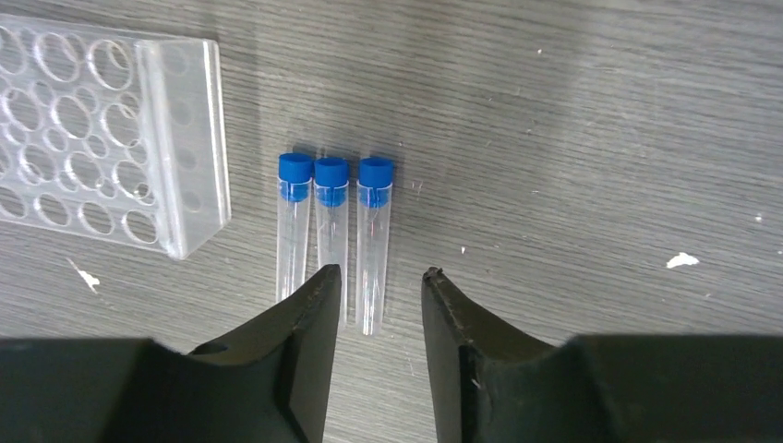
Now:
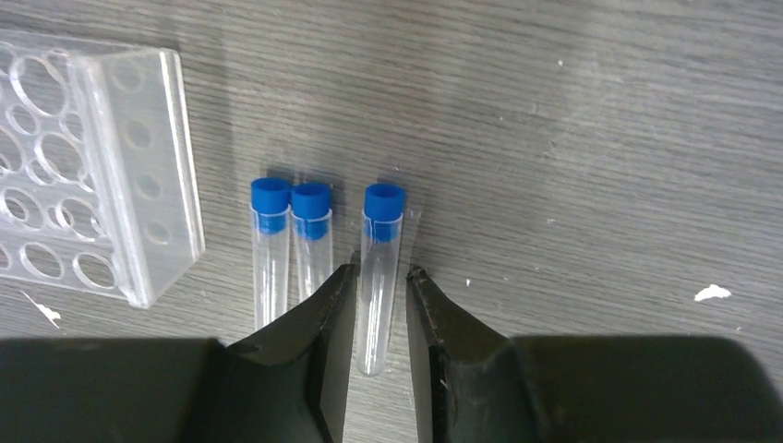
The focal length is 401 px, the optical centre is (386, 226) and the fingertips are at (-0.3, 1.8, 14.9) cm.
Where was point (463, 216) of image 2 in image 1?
[458, 187]
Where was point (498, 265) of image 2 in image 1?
[489, 233]
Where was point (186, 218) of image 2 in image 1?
[216, 189]
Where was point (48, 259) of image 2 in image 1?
[101, 217]
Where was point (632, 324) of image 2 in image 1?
[611, 290]
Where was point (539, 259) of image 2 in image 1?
[526, 228]
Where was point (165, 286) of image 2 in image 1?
[194, 250]
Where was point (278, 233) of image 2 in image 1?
[301, 202]
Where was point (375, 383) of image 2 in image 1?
[379, 349]
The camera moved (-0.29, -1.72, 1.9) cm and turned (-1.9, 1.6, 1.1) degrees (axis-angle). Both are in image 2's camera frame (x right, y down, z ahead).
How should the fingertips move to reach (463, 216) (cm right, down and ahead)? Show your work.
Same point in image 1: (458, 187)
Lens distortion: small
With the camera's turn undone = (458, 187) rotated by (1.9, -1.6, -1.1) degrees = (446, 172)
Disparity in y = 172 - 216 = -44 px
Pixels from centre = 172 - 226 = -54 px
Depth = (focal length * move down - pixels from centre * move ahead) / disparity = (401 * (-1.72) - (-54) * 1.9) / (-44) = (-689.72 - (-102.6)) / (-44) = -587.12 / (-44) = 13.3 cm
Right of the camera = (x - centre x) * depth / focal length = (463 - 386) * 13.3 / 401 = 2.6 cm
Down from the camera = (y - centre y) * depth / focal length = (216 - 226) * 13.3 / 401 = -0.3 cm
Offset = (right, down, depth) - fingertips = (2.6, -0.3, 13.3) - (-0.3, 1.8, 14.9) = (2.9, -2.1, -1.6) cm
Between the fingers? no
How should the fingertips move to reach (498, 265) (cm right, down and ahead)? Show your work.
Same point in image 1: (489, 233)
Lens distortion: small
With the camera's turn undone = (489, 233) rotated by (1.9, -1.6, -1.1) degrees = (477, 218)
Disparity in y = 218 - 265 = -47 px
Pixels from centre = 218 - 226 = -8 px
Depth = (focal length * move down - pixels from centre * move ahead) / disparity = (401 * (-1.72) - (-8) * 1.9) / (-47) = (-689.72 - (-15.2)) / (-47) = -674.52 / (-47) = 14.4 cm
Right of the camera = (x - centre x) * depth / focal length = (498 - 386) * 14.4 / 401 = 4.0 cm
Down from the camera = (y - centre y) * depth / focal length = (265 - 226) * 14.4 / 401 = 1.4 cm
Offset = (right, down, depth) - fingertips = (4.0, 1.4, 14.4) - (-0.3, 1.8, 14.9) = (4.3, -0.4, -0.5) cm
Between the fingers? maybe
